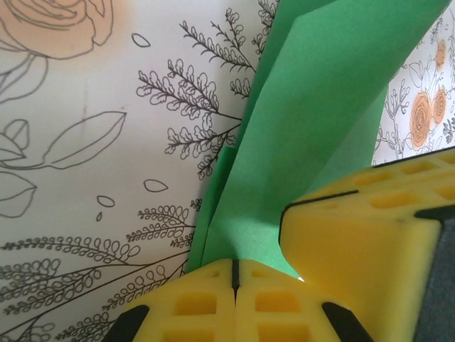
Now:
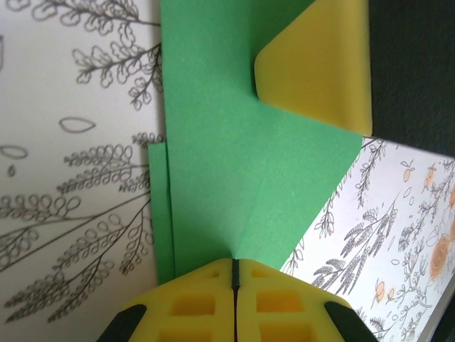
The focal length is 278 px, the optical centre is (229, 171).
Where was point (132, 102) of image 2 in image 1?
[198, 173]
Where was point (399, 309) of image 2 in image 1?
out of view
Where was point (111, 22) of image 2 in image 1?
[199, 111]
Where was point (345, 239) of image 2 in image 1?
hidden
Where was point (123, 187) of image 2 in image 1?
[174, 243]
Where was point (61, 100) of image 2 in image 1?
[150, 165]
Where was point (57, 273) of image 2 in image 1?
[103, 313]
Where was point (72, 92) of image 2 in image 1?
[159, 160]
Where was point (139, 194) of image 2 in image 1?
[184, 251]
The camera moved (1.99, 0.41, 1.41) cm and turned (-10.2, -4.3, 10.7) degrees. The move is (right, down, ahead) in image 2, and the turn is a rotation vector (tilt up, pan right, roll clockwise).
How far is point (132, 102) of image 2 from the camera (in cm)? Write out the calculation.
In image 1: (198, 173)
Lens distortion: small
Without the rotation = (198, 173) rotated by (10.2, 4.3, -10.7) degrees = (215, 127)
Shift in x = 215 - 132 = 83 px
Pixels from centre = 215 - 229 = -14 px
Depth = (focal length · move right - pixels from centre · move ahead) / shift = (278 · 1.99 - (-14) · 1.41) / 83 = (553.22 - (-19.74)) / 83 = 572.96 / 83 = 6.9 cm
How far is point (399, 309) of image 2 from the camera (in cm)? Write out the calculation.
In image 1: out of view, so can't triangulate
Depth by eye ≈ 20.0 cm
